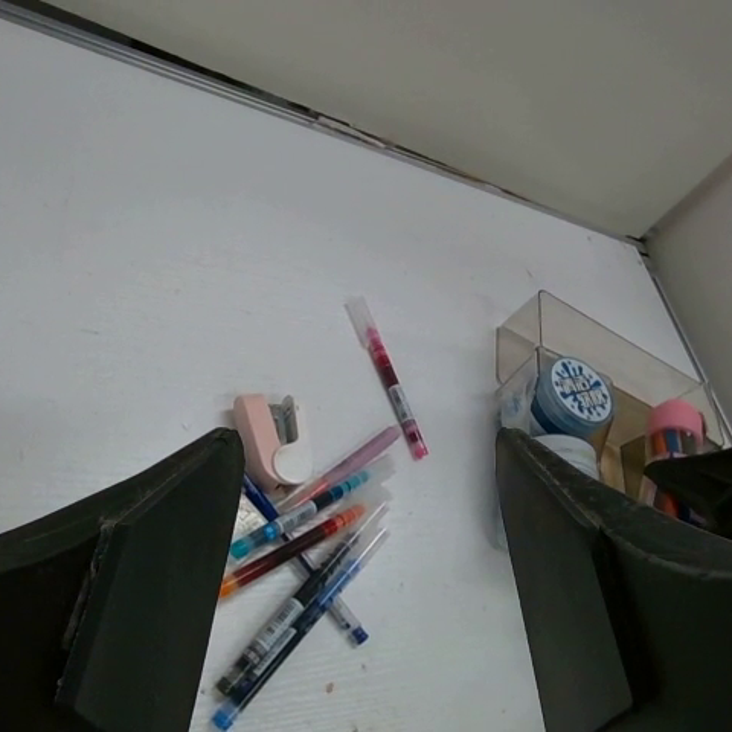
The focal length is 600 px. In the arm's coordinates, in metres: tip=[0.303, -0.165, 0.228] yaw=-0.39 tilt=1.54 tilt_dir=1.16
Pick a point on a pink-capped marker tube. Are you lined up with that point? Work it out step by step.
Pink-capped marker tube: pixel (366, 331)
Spot straight below the gripper: (163, 630)
Error right in the image ≈ 0.109 m
Error up in the image ≈ 0.240 m
Image right, in the arm's axes = (cos(yaw), sin(yaw)) = (cos(-0.39), sin(-0.39)) = (0.925, -0.380)
Image up, in the arm's axes = (-sin(yaw), cos(yaw)) = (0.380, 0.925)
Move = error right * image right + error up * image up = 0.109 * (0.925, -0.380) + 0.240 * (0.380, 0.925) = (0.192, 0.181) m
New position = tip + move = (0.303, -0.165) + (0.192, 0.181) = (0.495, 0.016) m
Length of the move = sqrt(0.192^2 + 0.181^2) = 0.264 m
Lined up (within 0.02 m)? 0.264 >= 0.02, so no
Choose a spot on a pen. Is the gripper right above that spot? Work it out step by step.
Pen: pixel (340, 613)
Spot straight below the gripper: (163, 630)
Error right in the image ≈ 0.097 m
Error up in the image ≈ 0.021 m
Image right, in the arm's axes = (cos(yaw), sin(yaw)) = (cos(-0.39), sin(-0.39)) = (0.925, -0.380)
Image up, in the arm's axes = (-sin(yaw), cos(yaw)) = (0.380, 0.925)
Move = error right * image right + error up * image up = 0.097 * (0.925, -0.380) + 0.021 * (0.380, 0.925) = (0.098, -0.017) m
New position = tip + move = (0.303, -0.165) + (0.098, -0.017) = (0.401, -0.182) m
Length of the move = sqrt(0.098^2 + (-0.017)^2) = 0.099 m
Lined up (within 0.02 m)? 0.099 >= 0.02, so no
